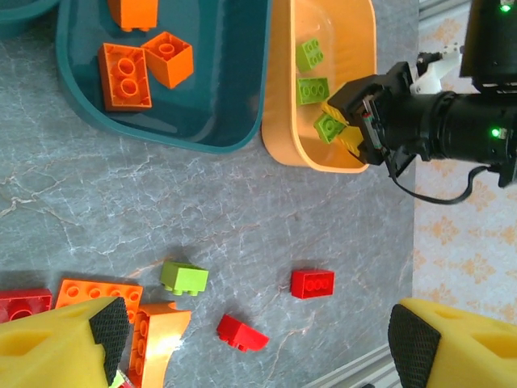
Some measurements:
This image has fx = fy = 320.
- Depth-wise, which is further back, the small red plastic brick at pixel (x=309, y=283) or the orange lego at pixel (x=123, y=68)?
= small red plastic brick
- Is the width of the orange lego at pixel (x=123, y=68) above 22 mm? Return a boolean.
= true
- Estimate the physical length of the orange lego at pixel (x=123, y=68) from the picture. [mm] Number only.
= 50
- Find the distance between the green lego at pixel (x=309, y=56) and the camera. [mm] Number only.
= 399
